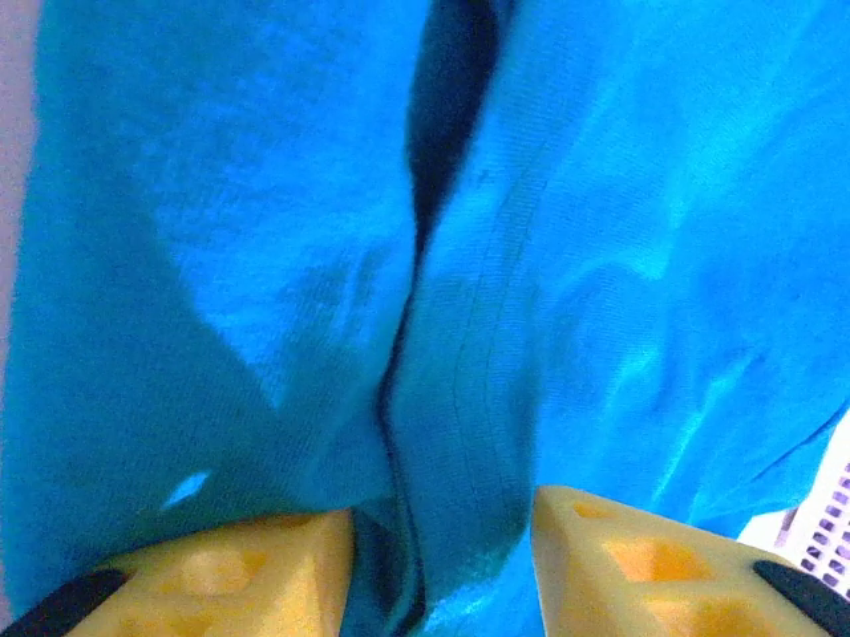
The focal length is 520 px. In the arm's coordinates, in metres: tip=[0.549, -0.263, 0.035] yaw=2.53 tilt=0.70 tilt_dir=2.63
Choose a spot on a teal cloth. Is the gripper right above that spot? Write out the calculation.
Teal cloth: at (452, 398)
Where the gripper would land: (434, 511)
Offset right in the picture: about 0.004 m
Offset up in the picture: about 0.022 m
Picture right, in the arm's axes = (cos(yaw), sin(yaw)) = (cos(2.53), sin(2.53)) = (-0.819, 0.574)
Picture up, in the arm's axes = (-sin(yaw), cos(yaw)) = (-0.574, -0.819)
Move = offset right * picture right + offset up * picture up = 0.004 * (-0.819, 0.574) + 0.022 * (-0.574, -0.819) = (-0.016, -0.016) m
New position = tip + move = (0.549, -0.263) + (-0.016, -0.016) = (0.533, -0.279) m
Distance to move = sqrt((-0.016)^2 + (-0.016)^2) = 0.023 m
Lined up (within 0.02 m)? 0.023 >= 0.02, so no
